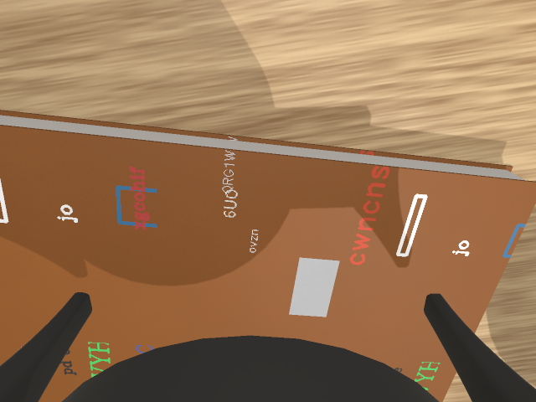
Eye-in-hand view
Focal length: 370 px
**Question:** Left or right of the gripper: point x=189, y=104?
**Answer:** Left

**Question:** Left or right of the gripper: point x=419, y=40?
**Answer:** Right

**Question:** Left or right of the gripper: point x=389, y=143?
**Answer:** Right

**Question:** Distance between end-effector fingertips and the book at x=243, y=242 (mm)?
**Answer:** 20 mm

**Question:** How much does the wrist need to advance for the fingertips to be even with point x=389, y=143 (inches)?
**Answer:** 1.2 in

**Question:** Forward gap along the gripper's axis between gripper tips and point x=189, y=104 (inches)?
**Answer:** 1.1 in

